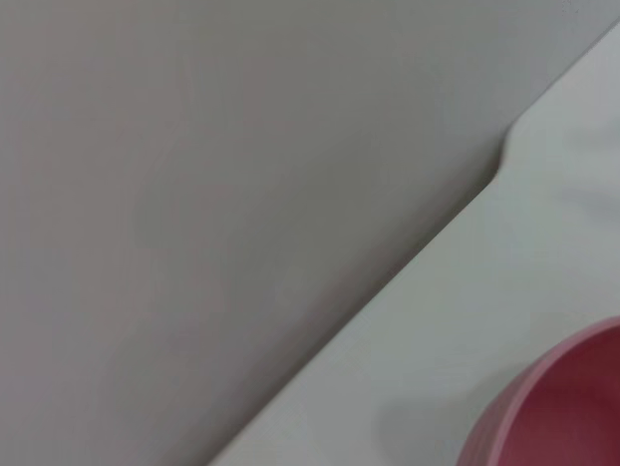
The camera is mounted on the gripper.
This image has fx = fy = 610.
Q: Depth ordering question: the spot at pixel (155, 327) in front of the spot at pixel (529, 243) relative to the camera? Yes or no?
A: yes
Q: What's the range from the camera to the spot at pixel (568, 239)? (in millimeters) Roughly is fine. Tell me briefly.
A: That's 397 mm.
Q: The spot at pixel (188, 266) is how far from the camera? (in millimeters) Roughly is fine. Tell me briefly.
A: Roughly 337 mm.
